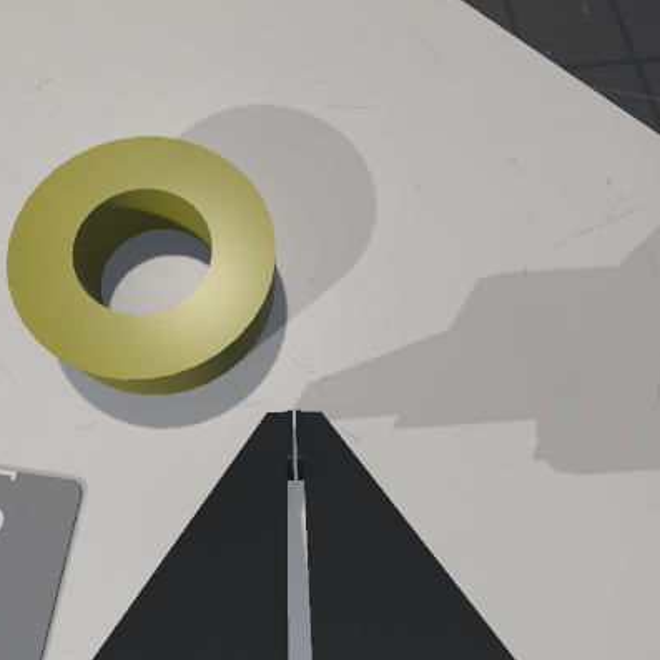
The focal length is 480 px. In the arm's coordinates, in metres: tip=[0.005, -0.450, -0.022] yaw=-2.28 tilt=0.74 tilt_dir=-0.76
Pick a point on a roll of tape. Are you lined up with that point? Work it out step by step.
Roll of tape: pixel (125, 208)
Spot straight below the gripper: (293, 422)
Error right in the picture ≈ -0.041 m
Error up in the picture ≈ 0.053 m
Picture right, in the arm's axes = (cos(yaw), sin(yaw)) = (cos(-2.28), sin(-2.28)) = (-0.651, -0.759)
Picture up, in the arm's axes = (-sin(yaw), cos(yaw)) = (0.759, -0.651)
Move = error right × picture right + error up × picture up = -0.041 × (-0.651, -0.759) + 0.053 × (0.759, -0.651) = (0.067, -0.003) m
New position = tip + move = (0.005, -0.450) + (0.067, -0.003) = (0.072, -0.453) m
Distance to move = √(0.067² + (-0.003)²) = 0.067 m
Lined up (within 0.02 m)? 0.067 ≥ 0.02, so no
